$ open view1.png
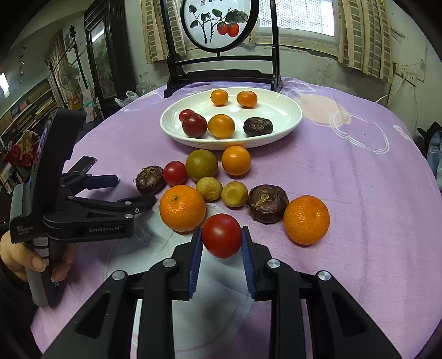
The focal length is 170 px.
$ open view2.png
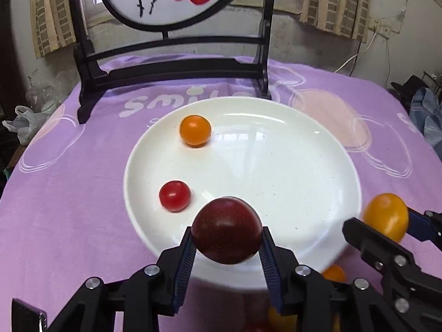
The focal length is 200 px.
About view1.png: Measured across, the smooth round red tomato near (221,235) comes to 1.0 inches.
